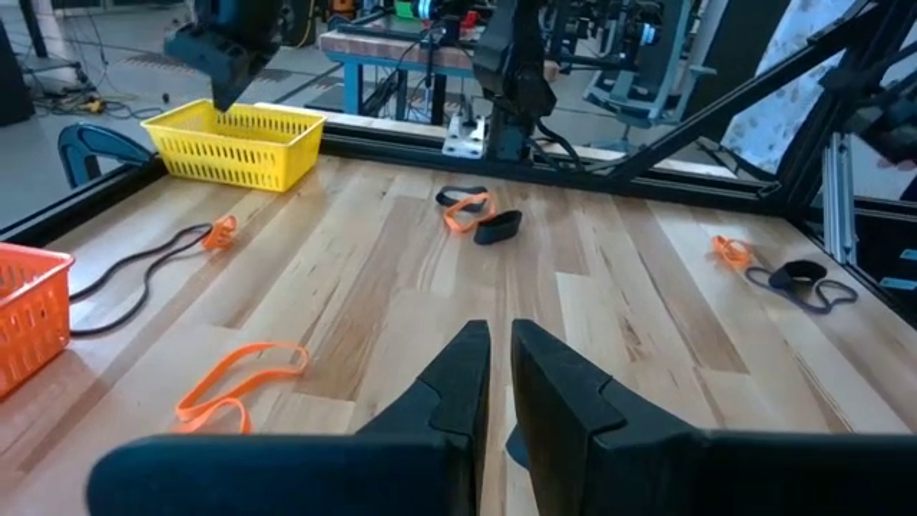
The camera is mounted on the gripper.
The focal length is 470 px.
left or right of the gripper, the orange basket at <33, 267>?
My answer: left.
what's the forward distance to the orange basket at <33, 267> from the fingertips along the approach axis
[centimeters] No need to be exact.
Looks like 14cm.
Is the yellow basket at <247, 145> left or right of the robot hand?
Confirmed: left.
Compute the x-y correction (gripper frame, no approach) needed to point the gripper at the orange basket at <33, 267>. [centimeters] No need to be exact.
Shift 25cm left and 4cm down.
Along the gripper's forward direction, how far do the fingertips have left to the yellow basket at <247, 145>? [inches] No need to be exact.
About 14in.
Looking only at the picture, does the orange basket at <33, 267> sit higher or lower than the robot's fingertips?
The orange basket at <33, 267> is higher in the picture.
